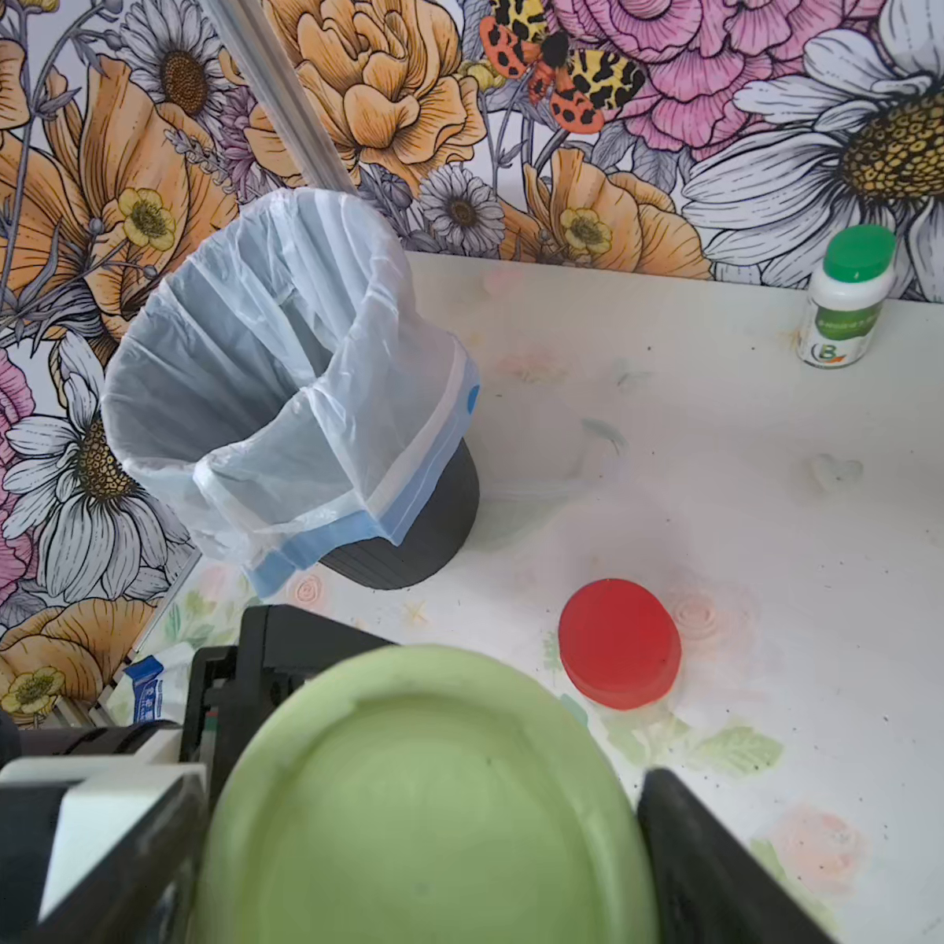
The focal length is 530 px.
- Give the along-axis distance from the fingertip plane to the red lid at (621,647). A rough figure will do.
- 7 inches
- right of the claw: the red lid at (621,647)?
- yes
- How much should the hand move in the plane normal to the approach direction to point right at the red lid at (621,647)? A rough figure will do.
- right by 5 inches, then down by 5 inches
